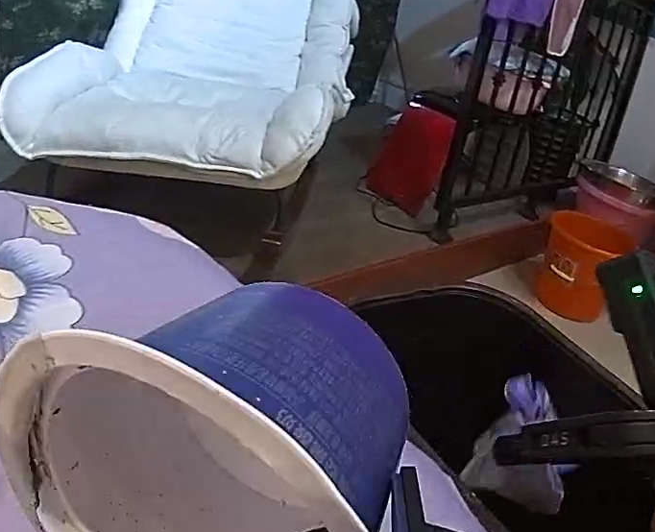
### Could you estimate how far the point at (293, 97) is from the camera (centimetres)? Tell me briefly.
Along the camera's viewing axis, the point at (293, 97) is 121 cm out.

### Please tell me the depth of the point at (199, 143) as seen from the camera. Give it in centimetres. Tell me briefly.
From where the picture was taken, the point at (199, 143) is about 116 cm away.

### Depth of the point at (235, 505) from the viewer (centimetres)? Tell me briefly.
The z-distance from the camera to the point at (235, 505) is 13 cm.

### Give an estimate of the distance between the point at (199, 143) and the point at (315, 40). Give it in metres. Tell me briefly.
The point at (199, 143) and the point at (315, 40) sit about 0.74 m from each other.

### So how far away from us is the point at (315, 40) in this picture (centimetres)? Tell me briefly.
The point at (315, 40) has a depth from the camera of 172 cm.

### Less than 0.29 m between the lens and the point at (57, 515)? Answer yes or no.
Yes

